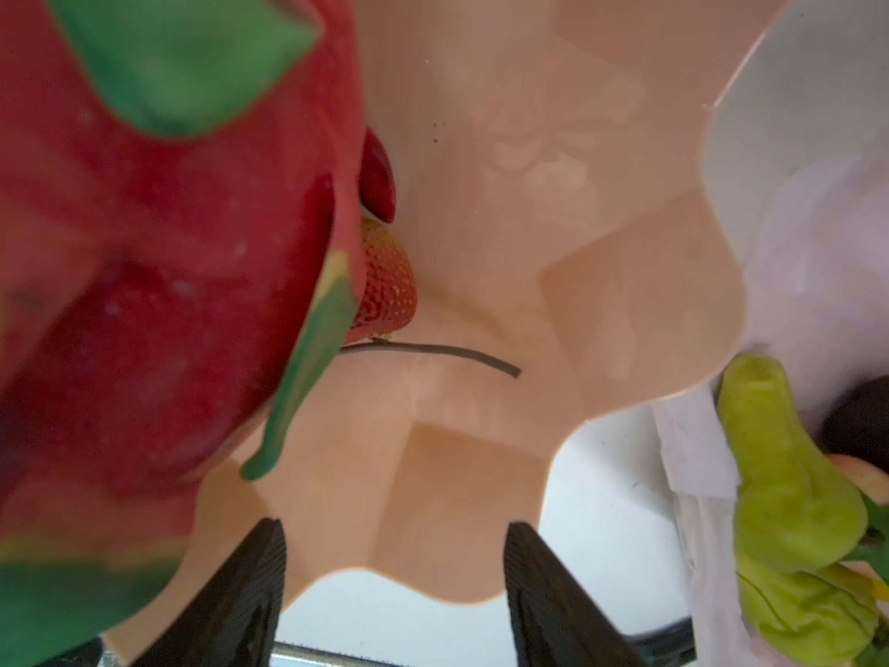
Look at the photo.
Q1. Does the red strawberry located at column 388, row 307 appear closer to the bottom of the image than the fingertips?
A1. no

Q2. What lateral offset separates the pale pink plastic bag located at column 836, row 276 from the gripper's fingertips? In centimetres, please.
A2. 22.7 centimetres to the right

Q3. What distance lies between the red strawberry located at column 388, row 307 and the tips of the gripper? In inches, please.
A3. 2.3 inches

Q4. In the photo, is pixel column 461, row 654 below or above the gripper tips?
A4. below

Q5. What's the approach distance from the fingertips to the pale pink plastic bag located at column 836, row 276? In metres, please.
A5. 0.120 metres

